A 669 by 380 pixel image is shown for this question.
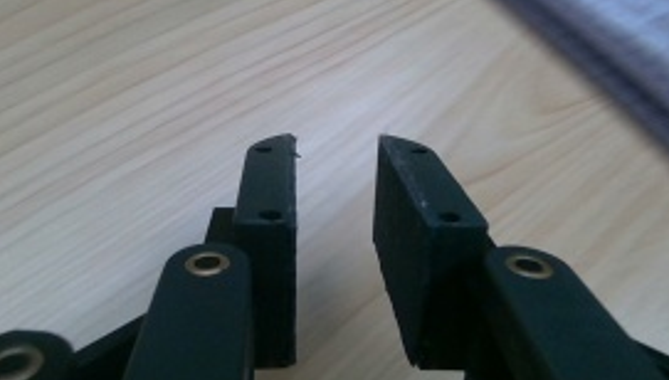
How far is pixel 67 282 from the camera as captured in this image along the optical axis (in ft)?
0.384

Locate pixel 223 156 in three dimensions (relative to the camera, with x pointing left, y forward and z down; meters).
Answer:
(0.029, 0.138, -0.009)

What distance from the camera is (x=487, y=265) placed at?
0.242ft

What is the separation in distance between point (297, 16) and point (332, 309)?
9.3 cm

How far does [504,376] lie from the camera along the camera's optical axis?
2.79 inches

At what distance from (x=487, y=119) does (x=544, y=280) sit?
95mm

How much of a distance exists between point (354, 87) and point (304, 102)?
1.6 centimetres

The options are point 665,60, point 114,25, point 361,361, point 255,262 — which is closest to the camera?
point 255,262

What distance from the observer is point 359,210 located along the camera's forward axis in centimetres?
13.8

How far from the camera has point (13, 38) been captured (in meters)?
0.144

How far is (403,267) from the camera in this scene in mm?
87

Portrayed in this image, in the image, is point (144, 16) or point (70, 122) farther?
point (144, 16)

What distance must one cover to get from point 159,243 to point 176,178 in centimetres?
1.8

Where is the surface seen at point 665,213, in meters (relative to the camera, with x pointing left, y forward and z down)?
(-0.088, 0.153, 0.006)

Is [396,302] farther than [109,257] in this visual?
No

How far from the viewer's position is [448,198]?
0.082m

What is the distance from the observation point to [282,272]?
0.239 ft

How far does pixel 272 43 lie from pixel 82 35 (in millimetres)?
57

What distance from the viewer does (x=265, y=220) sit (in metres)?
0.071

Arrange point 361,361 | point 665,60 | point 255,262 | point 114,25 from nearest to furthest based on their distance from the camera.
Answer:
point 255,262 < point 361,361 < point 114,25 < point 665,60

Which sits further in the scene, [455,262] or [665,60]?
[665,60]

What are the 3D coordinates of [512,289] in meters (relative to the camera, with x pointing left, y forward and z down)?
(-0.022, 0.069, 0.012)

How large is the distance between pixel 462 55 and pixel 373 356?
0.320 feet
